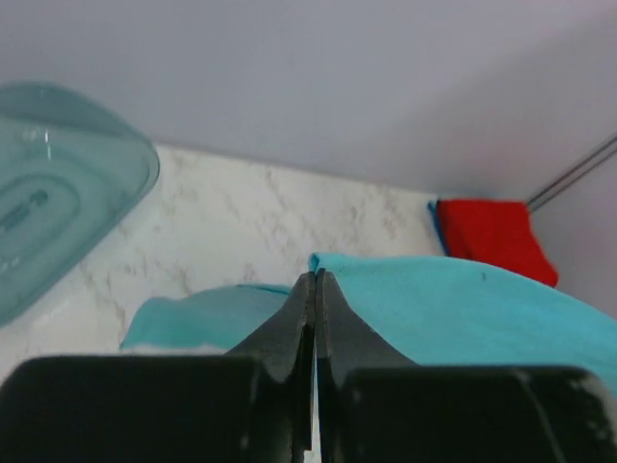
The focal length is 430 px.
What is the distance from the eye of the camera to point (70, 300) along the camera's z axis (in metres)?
0.550

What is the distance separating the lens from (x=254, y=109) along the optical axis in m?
0.705

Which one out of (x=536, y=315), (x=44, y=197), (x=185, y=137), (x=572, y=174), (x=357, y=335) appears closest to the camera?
(x=357, y=335)

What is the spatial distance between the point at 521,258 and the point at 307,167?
466 millimetres

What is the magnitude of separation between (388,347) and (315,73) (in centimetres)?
63.3

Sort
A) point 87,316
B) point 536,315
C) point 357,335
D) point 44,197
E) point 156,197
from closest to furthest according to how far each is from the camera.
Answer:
point 357,335, point 536,315, point 87,316, point 44,197, point 156,197

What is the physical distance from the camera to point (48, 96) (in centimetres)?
61.8

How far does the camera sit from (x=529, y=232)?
901 mm

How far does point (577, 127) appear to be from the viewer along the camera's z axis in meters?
0.833

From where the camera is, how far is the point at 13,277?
0.536 meters

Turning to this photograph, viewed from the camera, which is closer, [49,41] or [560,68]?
[49,41]

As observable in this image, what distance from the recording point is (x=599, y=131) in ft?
2.790

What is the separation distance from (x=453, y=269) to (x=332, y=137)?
579 millimetres

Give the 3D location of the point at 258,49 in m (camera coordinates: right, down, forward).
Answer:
(-0.073, -0.264, 0.612)

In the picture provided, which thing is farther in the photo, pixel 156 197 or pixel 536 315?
pixel 156 197

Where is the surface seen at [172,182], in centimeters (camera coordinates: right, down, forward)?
(-22.4, -8.2, 70.7)

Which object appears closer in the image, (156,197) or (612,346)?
(612,346)

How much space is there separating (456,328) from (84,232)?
0.544 metres

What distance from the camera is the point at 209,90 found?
66.2 cm

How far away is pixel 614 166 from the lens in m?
0.879

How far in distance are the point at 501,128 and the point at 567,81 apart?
132mm

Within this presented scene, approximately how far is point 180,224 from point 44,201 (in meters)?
0.186

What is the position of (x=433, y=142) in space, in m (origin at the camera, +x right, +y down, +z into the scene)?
(0.244, -0.174, 0.820)
